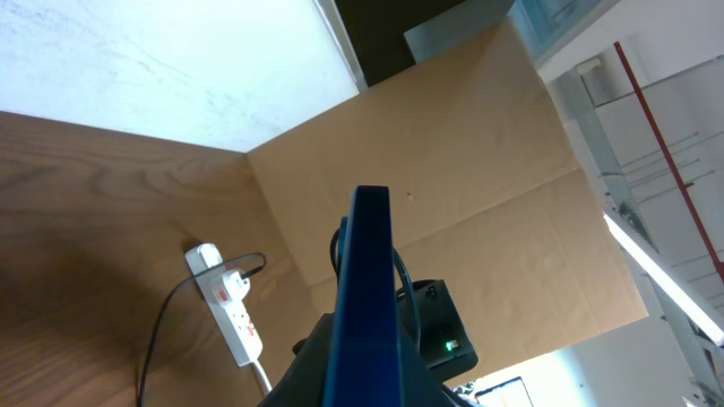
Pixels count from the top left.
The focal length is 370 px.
Prompt: From the camera, how far is the surface at [672, 276]? In m, please.
Response: Maybe 2.44 m.

Prompt: What's the depth to the surface at [621, 121]? In m, please.
Response: That's 2.56 m.

Prompt: Could you estimate how far the surface at [687, 247] is from the camera? In m, please.
Response: About 2.57 m from the camera.

Prompt: Is the surface at [519, 287] in front of the surface at [598, 54], as seen from the camera?
Response: Yes.

Prompt: How far is the surface at [655, 217] from me, looking through this camera? In m, please.
Response: Estimated at 2.59 m.

Prompt: From this vantage point, how far off is the surface at [319, 101]? In m, please.
Response: Somewhere near 0.86 m.

